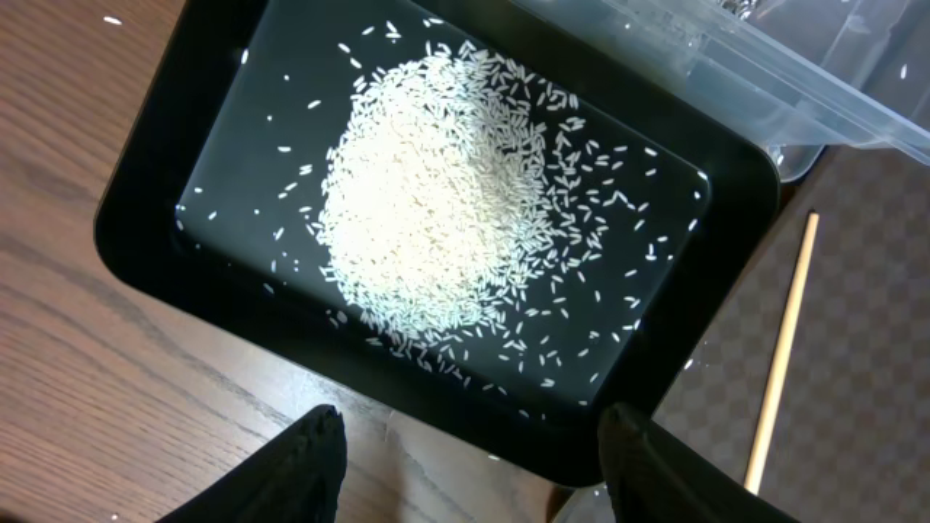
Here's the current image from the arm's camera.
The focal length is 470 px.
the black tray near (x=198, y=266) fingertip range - 21.0 cm.
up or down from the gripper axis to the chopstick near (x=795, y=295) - Down.
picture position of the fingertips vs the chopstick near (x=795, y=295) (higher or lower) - Lower.
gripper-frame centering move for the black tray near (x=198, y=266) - Left by 14.2 cm / down by 3.8 cm.
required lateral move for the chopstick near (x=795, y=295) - Right.
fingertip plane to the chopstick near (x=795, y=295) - 16.3 cm.
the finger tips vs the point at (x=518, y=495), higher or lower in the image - Higher.
